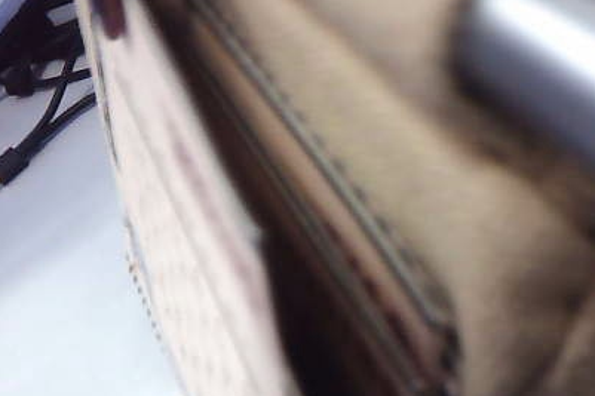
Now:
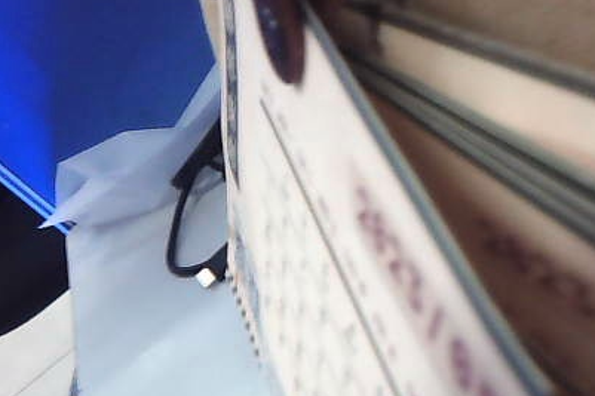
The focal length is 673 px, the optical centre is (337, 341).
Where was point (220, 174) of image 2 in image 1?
[4, 88]
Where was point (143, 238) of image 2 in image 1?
out of view
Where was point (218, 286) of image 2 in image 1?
[2, 189]
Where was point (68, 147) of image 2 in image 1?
out of view
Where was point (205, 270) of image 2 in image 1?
out of view
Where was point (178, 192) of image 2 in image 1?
out of view
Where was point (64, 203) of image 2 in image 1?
out of view
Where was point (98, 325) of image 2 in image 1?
out of view
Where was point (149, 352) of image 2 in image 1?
out of view
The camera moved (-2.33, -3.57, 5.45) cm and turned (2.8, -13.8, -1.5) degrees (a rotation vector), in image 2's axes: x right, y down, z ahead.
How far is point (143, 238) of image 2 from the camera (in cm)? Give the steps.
Match in image 1: out of view, so can't triangulate
Depth by eye ≈ 39.3 cm
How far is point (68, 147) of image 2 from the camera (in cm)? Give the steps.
Match in image 1: out of view, so can't triangulate
Depth by eye ≈ 43.7 cm
